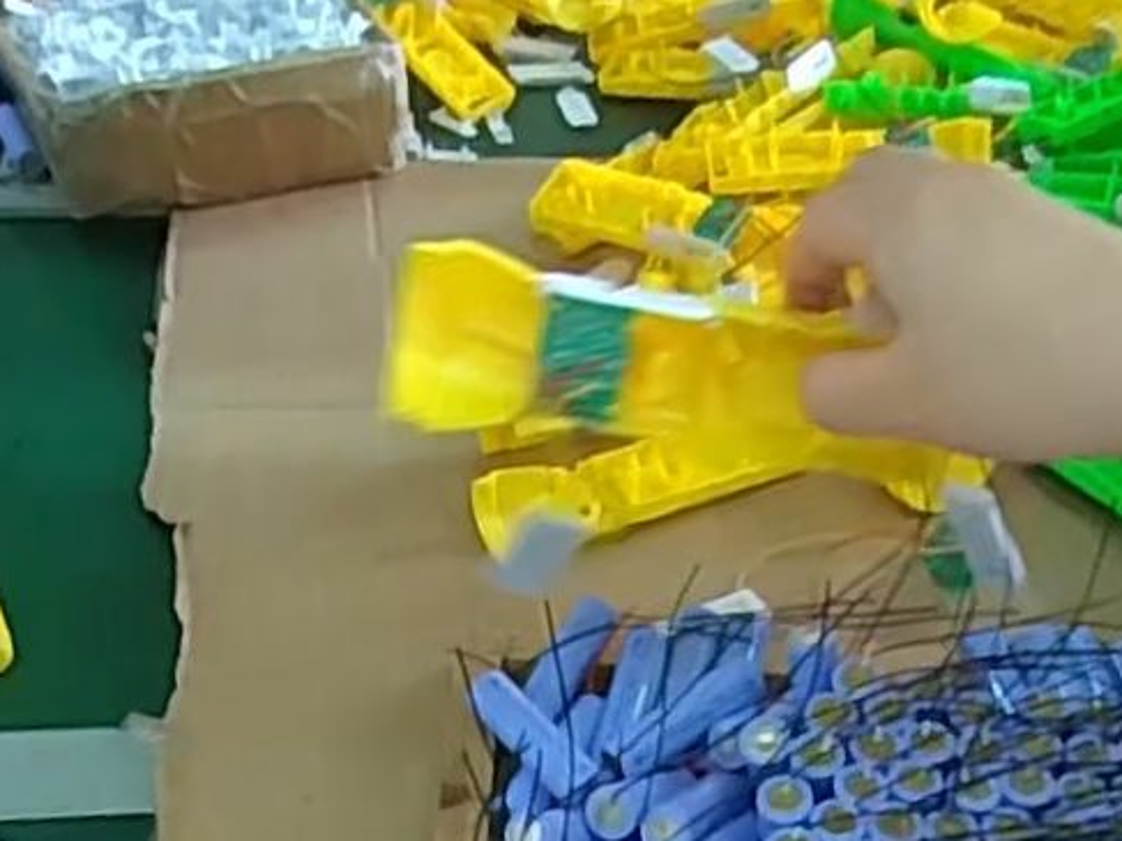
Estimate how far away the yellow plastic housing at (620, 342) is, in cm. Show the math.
Opposite edges: (391, 323), (854, 339)
Real span ≈ 13.2 cm
Span in the image = √((854 − 391)² + (339 − 323)²) = 463 px
Focal length ≈ 1510 px
Distance from the camera = focal length × real span ÷ span in the image = 1510 × 13.2 ÷ 463 = 43.0 cm
